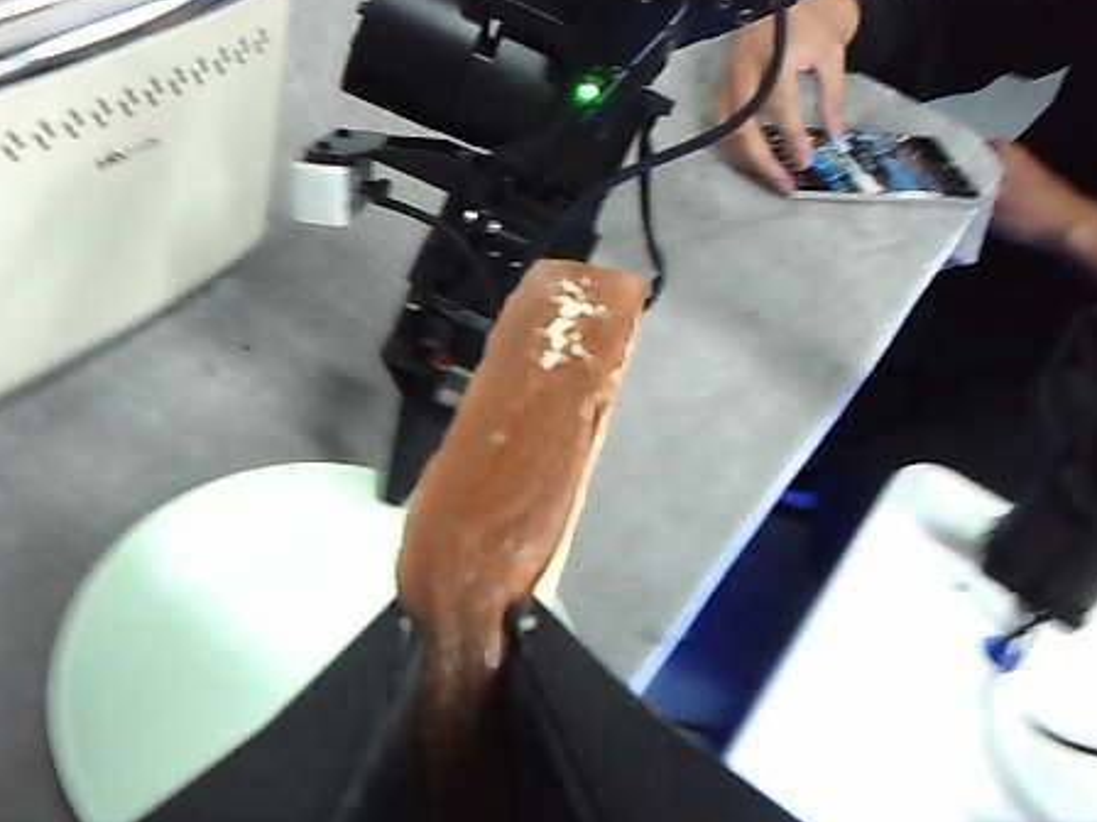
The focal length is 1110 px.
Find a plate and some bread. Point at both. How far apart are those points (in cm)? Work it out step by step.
Plate: at (214, 627), depth ≈ 44.8 cm
Bread: at (505, 446), depth ≈ 12.5 cm
Gap in the image plane ≈ 13.7 cm
Depth gap = 44.8 − 12.5 = 32.3 cm
Distance = √(gap in the image plane² + depth gap²) = √(13.7² + 32.3²) = 35.1 cm
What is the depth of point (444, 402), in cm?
46.2
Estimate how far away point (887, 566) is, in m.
0.556
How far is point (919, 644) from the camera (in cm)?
52.3
